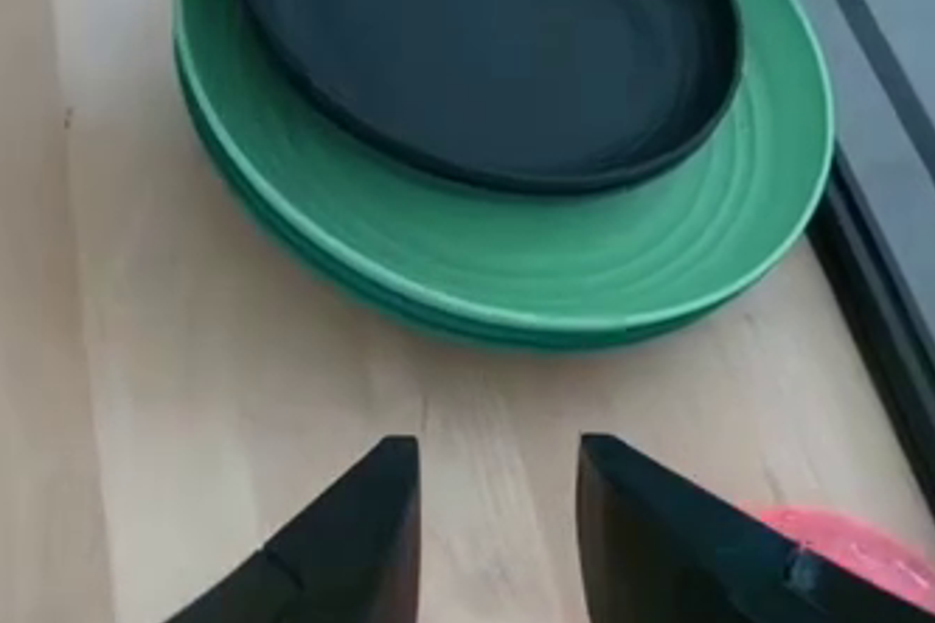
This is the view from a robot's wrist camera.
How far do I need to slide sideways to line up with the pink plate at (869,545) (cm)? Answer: Lining my fingers up with the pink plate at (869,545) takes a sideways move of 16.0 cm to the right.
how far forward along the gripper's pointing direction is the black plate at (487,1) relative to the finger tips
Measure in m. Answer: The along-axis distance from the fingertips to the black plate at (487,1) works out to 0.282 m.
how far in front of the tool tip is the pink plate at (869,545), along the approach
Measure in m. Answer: Depth-wise, along the approach, the pink plate at (869,545) lies in front of the fingers by 0.185 m.
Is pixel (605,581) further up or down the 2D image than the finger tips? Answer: Pixel (605,581) is further down in the 2D image.
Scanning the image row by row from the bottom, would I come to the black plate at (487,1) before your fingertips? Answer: No.
